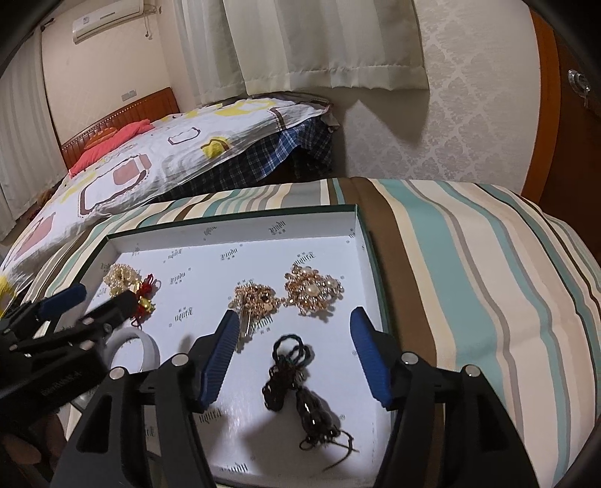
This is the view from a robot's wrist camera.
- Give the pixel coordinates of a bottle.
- I don't see a bottle.
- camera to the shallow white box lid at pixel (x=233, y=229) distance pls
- 0.226 m.
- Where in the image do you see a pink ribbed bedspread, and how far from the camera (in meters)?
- There isn't a pink ribbed bedspread in this view.
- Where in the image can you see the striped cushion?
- (x=469, y=282)
